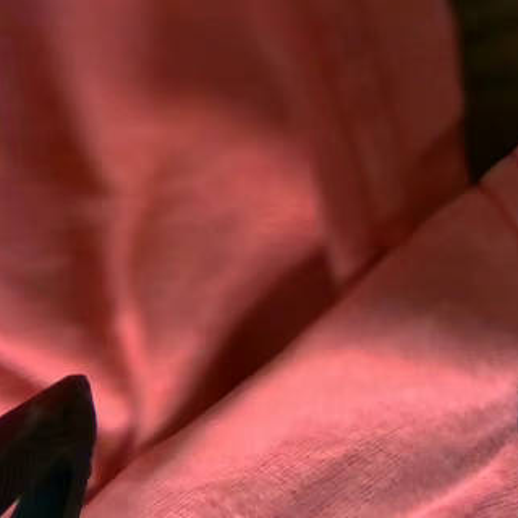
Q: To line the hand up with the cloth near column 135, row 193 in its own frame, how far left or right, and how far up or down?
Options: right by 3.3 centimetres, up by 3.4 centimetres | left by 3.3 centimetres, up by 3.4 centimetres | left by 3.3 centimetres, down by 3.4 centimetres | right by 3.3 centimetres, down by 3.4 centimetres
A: left by 3.3 centimetres, up by 3.4 centimetres
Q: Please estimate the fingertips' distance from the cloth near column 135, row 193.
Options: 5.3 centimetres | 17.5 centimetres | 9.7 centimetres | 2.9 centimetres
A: 5.3 centimetres
